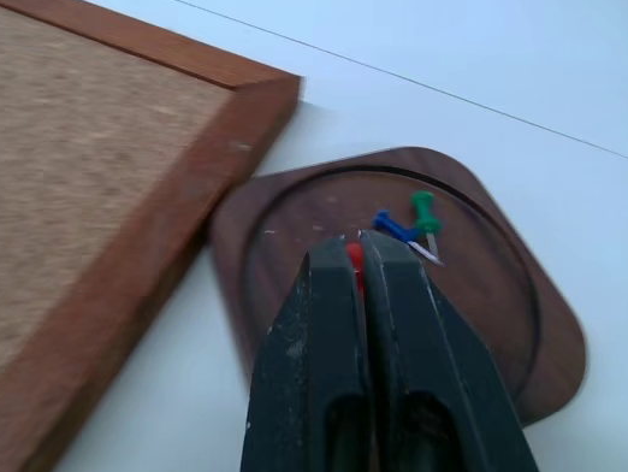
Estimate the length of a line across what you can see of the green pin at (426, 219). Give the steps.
Actual span ≈ 2.0 cm
Opposite edges: (420, 192), (435, 254)
Span in the image = sqrt((435 - 420)^2 + (254 - 192)^2) = 64 px
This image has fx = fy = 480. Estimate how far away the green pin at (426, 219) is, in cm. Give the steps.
Distance = focal length * actual span / span in the image = 480 * 2.0 / 64 = 15.0 cm
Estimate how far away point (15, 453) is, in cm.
9.4
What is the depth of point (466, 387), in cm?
6.0
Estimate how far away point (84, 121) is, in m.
0.157
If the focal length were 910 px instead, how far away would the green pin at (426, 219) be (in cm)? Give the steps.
Distance = focal length * actual span / span in the image = 910 * 2.0 / 64 = 28.4 cm
